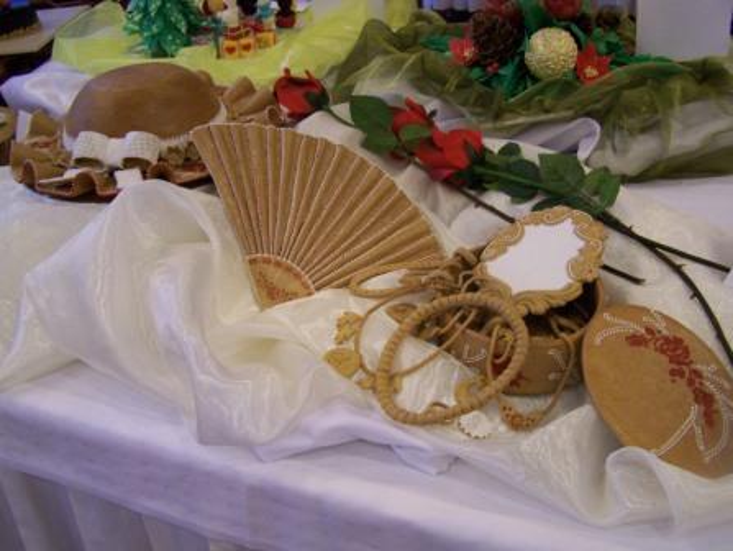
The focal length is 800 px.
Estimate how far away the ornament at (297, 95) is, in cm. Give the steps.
Edge pixels: (284, 69), (314, 112)
True size: about 6.5 cm
Size in pixels = sqrt((314 - 284)^2 + (112 - 69)^2) = 52 px
Depth = focal length * true size / size in pixels = 800 * 6.5 / 52 = 100.0 cm
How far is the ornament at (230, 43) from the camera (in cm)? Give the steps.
Edge pixels: (231, 28), (229, 57)
True size: about 5.1 cm
Size in pixels = sqrt((231 - 229)^2 + (57 - 28)^2) = 29 px
Depth = focal length * true size / size in pixels = 800 * 5.1 / 29 = 140.7 cm
